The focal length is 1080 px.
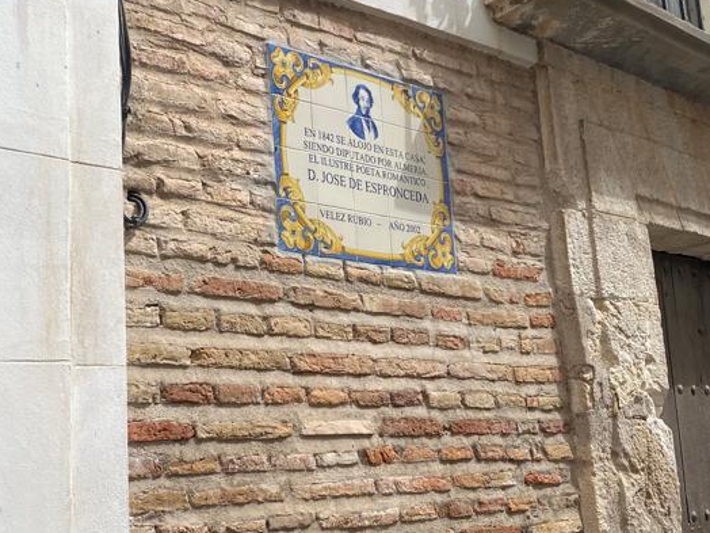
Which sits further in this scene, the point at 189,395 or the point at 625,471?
the point at 625,471

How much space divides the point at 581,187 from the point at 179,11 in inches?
68.3

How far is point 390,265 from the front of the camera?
3303 millimetres

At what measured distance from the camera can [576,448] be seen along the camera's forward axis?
376 centimetres

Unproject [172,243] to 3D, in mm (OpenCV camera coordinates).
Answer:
(-467, -59, 2751)

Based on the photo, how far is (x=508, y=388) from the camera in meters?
3.59

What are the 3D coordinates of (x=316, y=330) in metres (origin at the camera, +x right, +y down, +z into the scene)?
(-0.11, 0.18, 3.04)

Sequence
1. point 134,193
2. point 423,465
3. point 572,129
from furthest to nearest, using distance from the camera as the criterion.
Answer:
point 572,129 → point 423,465 → point 134,193

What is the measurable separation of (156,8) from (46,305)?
0.94 meters

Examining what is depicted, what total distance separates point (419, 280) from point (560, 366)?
0.73 m

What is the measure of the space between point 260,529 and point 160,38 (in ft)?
4.30

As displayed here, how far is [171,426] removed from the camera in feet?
8.70

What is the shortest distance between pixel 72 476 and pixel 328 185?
123cm

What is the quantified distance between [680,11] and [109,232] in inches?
153

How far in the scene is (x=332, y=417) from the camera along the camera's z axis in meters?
3.03

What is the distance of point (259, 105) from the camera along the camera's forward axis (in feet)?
9.98

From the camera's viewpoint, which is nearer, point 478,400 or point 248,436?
point 248,436

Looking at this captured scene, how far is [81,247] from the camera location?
2.44 metres

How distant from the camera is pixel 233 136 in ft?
9.70

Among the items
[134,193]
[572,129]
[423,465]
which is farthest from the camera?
[572,129]

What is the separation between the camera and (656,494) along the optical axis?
12.8 ft

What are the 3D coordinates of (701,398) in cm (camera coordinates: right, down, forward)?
(151, 57, 485)
